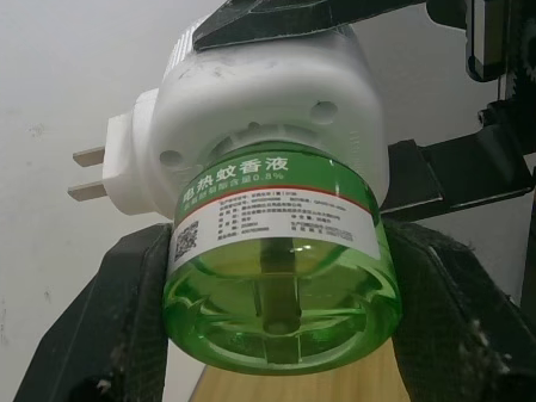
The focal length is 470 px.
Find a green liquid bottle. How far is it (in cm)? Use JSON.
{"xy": [281, 283], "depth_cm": 7.2}
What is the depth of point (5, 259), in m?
0.192
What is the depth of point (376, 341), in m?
0.080
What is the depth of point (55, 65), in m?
0.231
